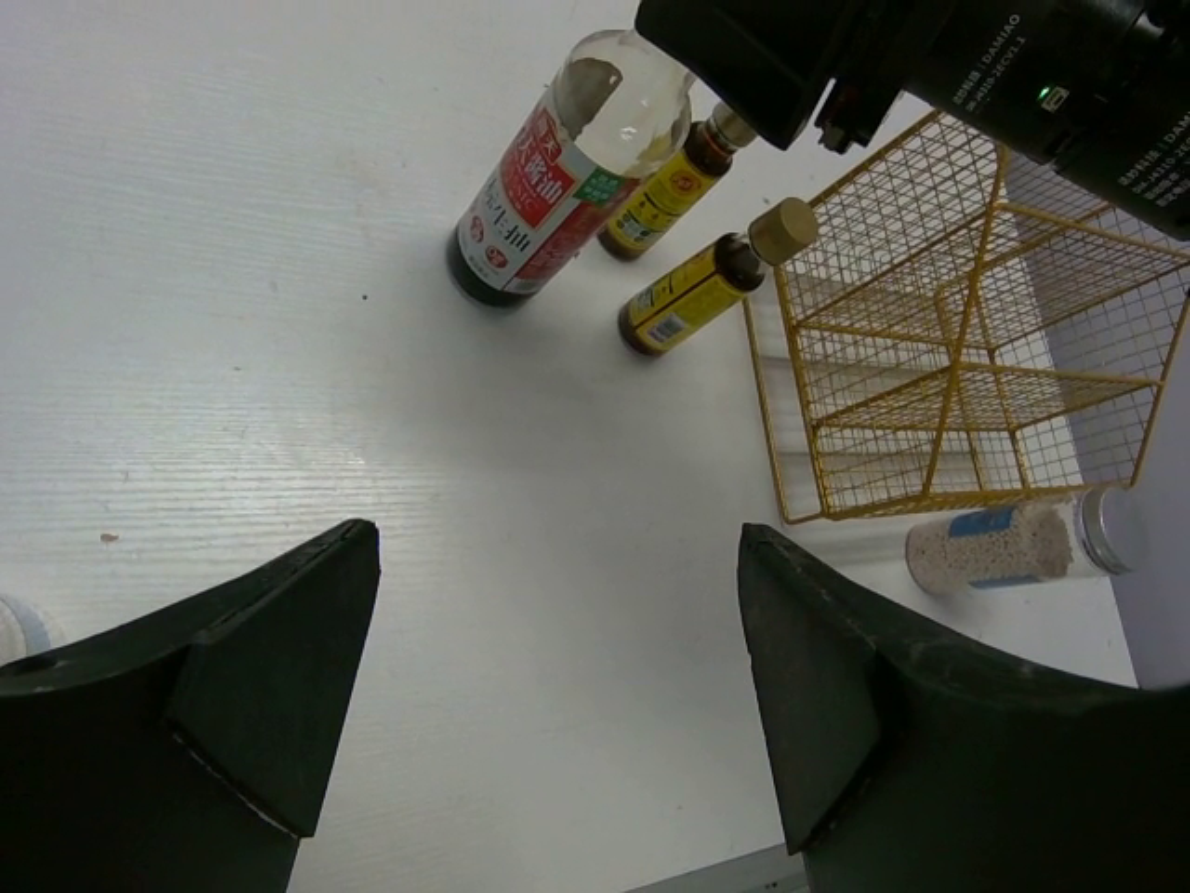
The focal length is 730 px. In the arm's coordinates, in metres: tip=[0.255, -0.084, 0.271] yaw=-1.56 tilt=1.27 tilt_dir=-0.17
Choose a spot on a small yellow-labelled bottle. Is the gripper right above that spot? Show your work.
Small yellow-labelled bottle: at (703, 287)
Where the gripper would land: (313, 635)
Gap right in the image ≈ 0.179 m
Gap up in the image ≈ 0.202 m
Image right, in the arm's axes = (cos(yaw), sin(yaw)) = (cos(-1.56), sin(-1.56)) = (0.011, -1.000)
Image up, in the arm's axes = (-sin(yaw), cos(yaw)) = (1.000, 0.011)
Move = gap right × image right + gap up × image up = 0.179 × (0.011, -1.000) + 0.202 × (1.000, 0.011) = (0.204, -0.177) m
Goal = tip + move = (0.255, -0.084) + (0.204, -0.177) = (0.459, -0.261) m
Length of the move = √(0.204² + (-0.177)²) = 0.270 m
Lined up (within 0.02 m)? 0.270 ≥ 0.02, so no
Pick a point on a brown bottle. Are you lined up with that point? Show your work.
Brown bottle: at (716, 138)
Where the gripper would land: (313, 635)
Gap right in the image ≈ 0.162 m
Gap up in the image ≈ 0.274 m
Image right, in the arm's axes = (cos(yaw), sin(yaw)) = (cos(-1.56), sin(-1.56)) = (0.011, -1.000)
Image up, in the arm's axes = (-sin(yaw), cos(yaw)) = (1.000, 0.011)
Move = gap right × image right + gap up × image up = 0.162 × (0.011, -1.000) + 0.274 × (1.000, 0.011) = (0.276, -0.159) m
Goal = tip + move = (0.255, -0.084) + (0.276, -0.159) = (0.531, -0.243) m
Length of the move = √(0.276² + (-0.159)²) = 0.319 m
Lined up (within 0.02 m)? 0.319 ≥ 0.02, so no
